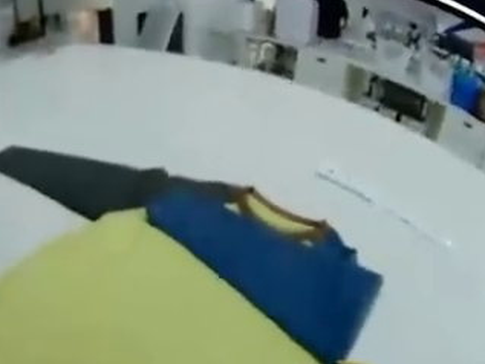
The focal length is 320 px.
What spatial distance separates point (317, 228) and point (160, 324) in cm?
25.6

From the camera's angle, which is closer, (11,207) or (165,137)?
(11,207)

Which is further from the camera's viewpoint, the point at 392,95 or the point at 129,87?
the point at 392,95

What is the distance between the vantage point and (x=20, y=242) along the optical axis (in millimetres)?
324

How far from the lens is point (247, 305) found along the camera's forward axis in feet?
1.042

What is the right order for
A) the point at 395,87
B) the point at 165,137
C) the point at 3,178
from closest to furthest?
the point at 3,178 < the point at 165,137 < the point at 395,87

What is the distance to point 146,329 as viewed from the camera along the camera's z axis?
0.268m

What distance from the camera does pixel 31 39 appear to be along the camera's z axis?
4.808m

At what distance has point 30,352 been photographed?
21.3 centimetres

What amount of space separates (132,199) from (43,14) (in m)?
6.423

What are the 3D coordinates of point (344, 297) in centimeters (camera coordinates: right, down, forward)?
(12.2, 12.1, 33.7)

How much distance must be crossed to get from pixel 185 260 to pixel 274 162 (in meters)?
0.300

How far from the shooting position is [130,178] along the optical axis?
0.475m

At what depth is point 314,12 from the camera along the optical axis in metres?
2.312

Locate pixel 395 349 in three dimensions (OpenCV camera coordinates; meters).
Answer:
(0.187, 0.170, 0.302)

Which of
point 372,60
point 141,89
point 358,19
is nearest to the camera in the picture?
point 141,89

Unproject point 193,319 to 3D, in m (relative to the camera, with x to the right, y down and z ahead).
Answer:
(-0.043, 0.131, 0.291)

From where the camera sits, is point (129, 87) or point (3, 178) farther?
point (129, 87)

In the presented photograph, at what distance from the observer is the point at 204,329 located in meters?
0.283

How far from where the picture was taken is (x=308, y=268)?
1.225 feet

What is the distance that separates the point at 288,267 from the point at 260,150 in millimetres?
303

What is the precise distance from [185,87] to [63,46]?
1.222 metres

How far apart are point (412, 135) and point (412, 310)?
76.3 centimetres
